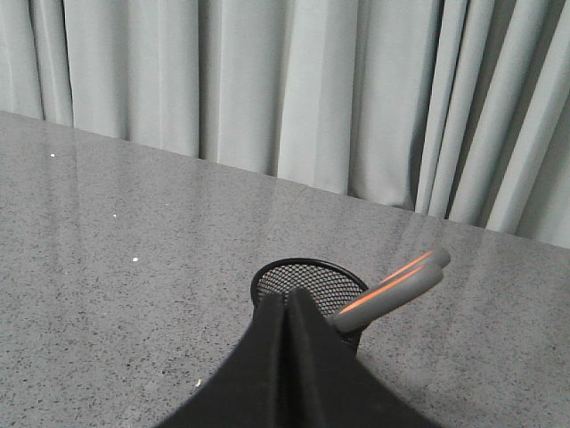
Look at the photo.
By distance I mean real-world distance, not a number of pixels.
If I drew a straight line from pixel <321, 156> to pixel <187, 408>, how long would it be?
26.9 inches
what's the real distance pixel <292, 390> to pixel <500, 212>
28.0 inches
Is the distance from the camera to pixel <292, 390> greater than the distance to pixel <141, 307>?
Nope
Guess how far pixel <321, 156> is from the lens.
29.0 inches
